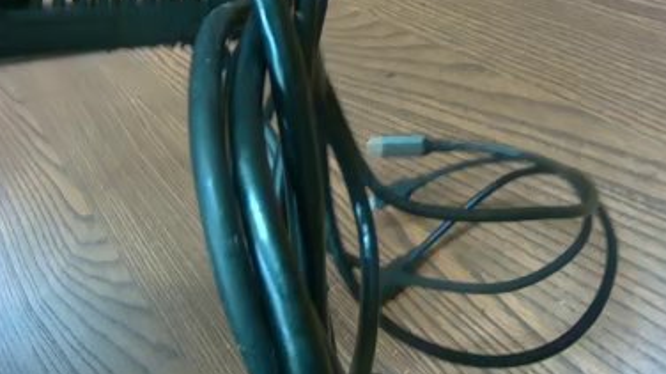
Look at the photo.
### Find the distance between the surface at (126, 80) and the surface at (62, 346). Write numbers in words.
Twenty-nine centimetres

### Find the distance between the surface at (268, 288) and the surface at (516, 139). Write numbers in words.
Thirty-one centimetres

### Find the distance between the surface at (383, 123) and the surface at (548, 34). Write numbers in words.
Thirteen centimetres

### Which would the camera see as farther away: the surface at (516, 139) or the surface at (126, 80)?
The surface at (126, 80)

